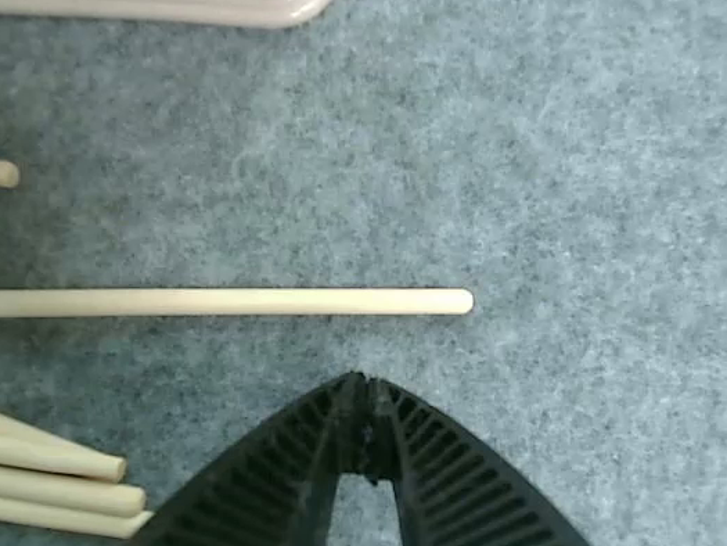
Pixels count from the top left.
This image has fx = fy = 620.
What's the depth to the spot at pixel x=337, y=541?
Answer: It's about 5.3 inches away.
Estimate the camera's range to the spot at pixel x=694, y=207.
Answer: It's 5.7 inches away.
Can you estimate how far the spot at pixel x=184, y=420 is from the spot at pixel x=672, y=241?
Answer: The distance is about 4.6 inches.
